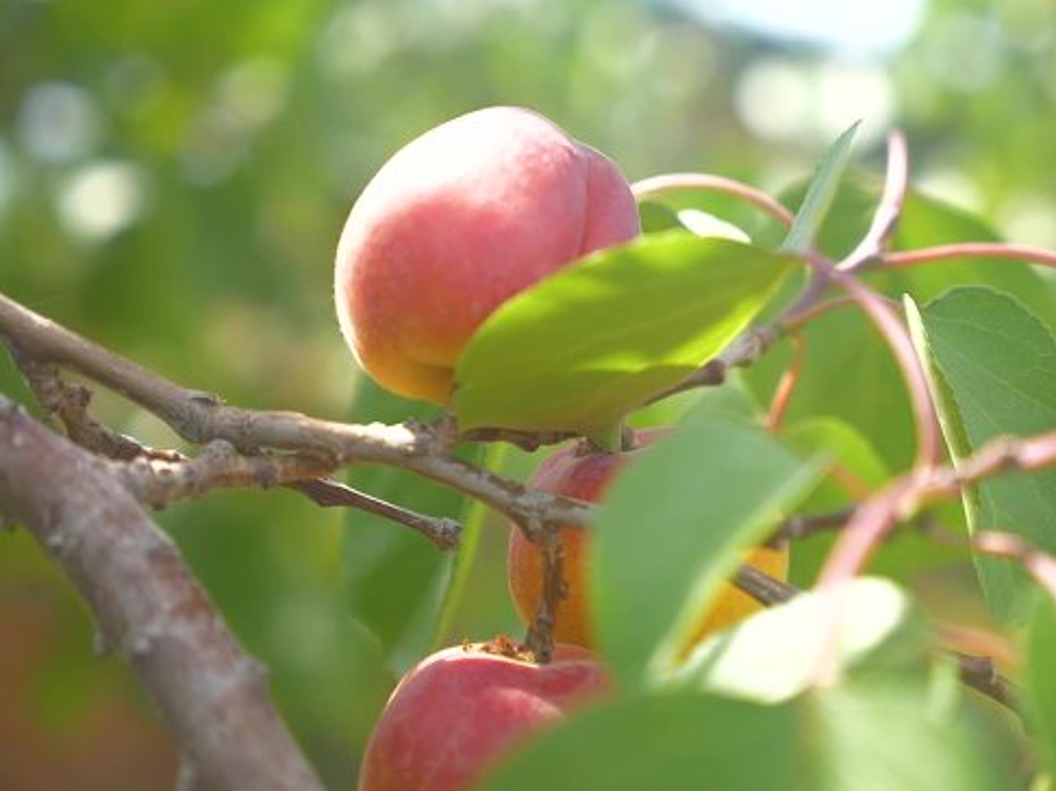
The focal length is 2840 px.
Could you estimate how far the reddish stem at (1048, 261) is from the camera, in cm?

I'd say 45.1 cm.

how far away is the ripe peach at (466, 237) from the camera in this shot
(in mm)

Maybe 424 mm.

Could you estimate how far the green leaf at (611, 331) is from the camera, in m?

That's 0.400 m.

